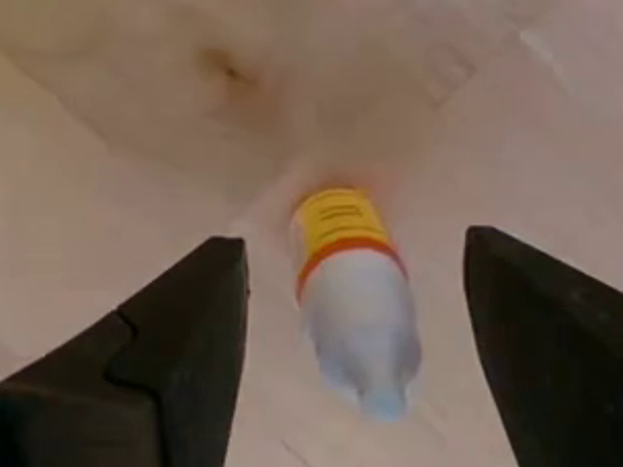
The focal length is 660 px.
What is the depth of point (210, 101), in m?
0.120
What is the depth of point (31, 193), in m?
0.123
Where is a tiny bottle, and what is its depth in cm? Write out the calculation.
Location: (353, 281)
Endpoints: (304, 317), (408, 293)
Size in the image = sqrt((408 - 304)^2 + (317 - 293)^2) = 107 px
Actual size ≈ 1.7 cm
Depth = focal length * actual size / size in the image = 660 * 1.7 / 107 = 10.5 cm
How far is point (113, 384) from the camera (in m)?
0.057
